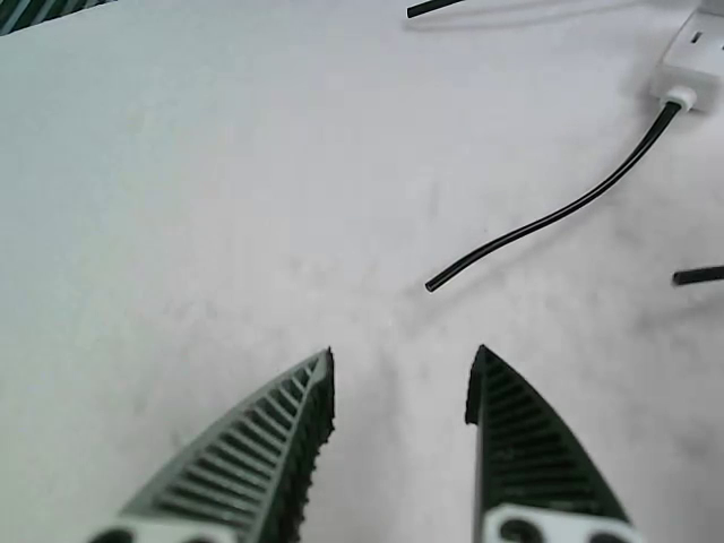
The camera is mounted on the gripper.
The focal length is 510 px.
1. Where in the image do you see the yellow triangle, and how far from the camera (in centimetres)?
yellow triangle not found
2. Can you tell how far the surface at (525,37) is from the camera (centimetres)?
21.4 centimeters
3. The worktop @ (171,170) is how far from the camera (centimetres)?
23.5 centimeters
